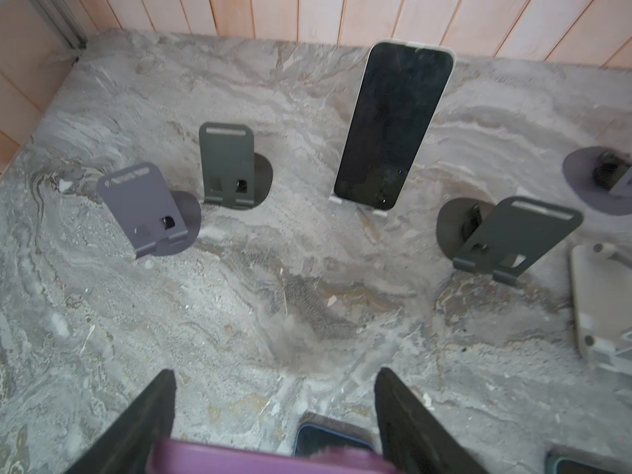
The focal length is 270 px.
Q1. What's the 3D distance the surface at <416, 458> to the purple case at <269, 458> in millimetres? A rough figure will do. Leave out the unit.
A1. 37

Q2. Say the depth of the purple case at <269, 458>. I need it in millimetres. A rough figure will do. Leave out the unit.
A2. 66

Q3. Checking: how far is the surface at <63, 445> from my camera right now in millimetres? A rough figure will do. Leave out the unit.
A3. 225

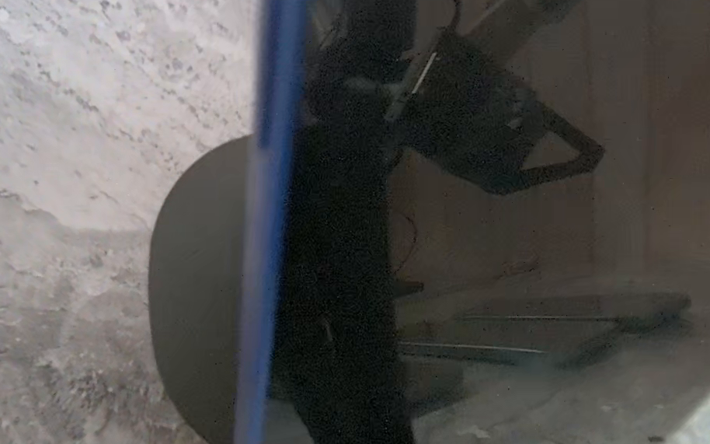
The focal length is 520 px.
Q4. What's the 3D distance the surface at <36, 247> to the surface at <153, 146> in millimetres? A rough figure will do. Leave out the unit.
A4. 39

Q5. Say the depth of the surface at <103, 106>. I need it in millimetres. A rough figure will do. Leave out the unit.
A5. 131

Q6. Checking: how far is the surface at <248, 82> from my camera right now in millimetres? A rough figure will do. Leave out the unit.
A6. 148

